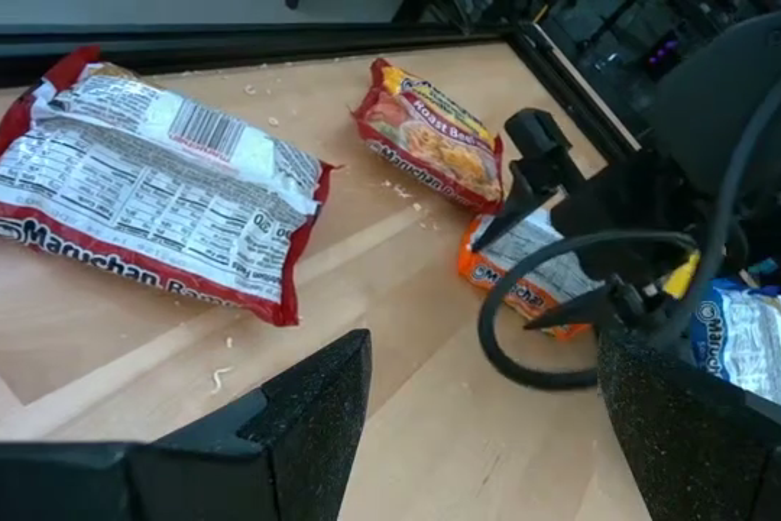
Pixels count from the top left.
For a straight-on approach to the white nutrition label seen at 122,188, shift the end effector 153 mm left and 17 mm up.
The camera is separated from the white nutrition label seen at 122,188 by 208 mm.
